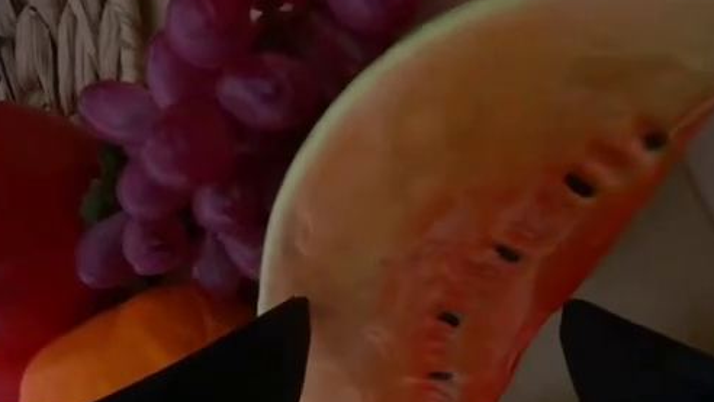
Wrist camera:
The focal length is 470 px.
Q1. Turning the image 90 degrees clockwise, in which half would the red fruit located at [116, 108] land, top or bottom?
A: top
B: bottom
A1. A

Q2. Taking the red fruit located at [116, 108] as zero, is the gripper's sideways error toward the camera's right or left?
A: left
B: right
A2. B

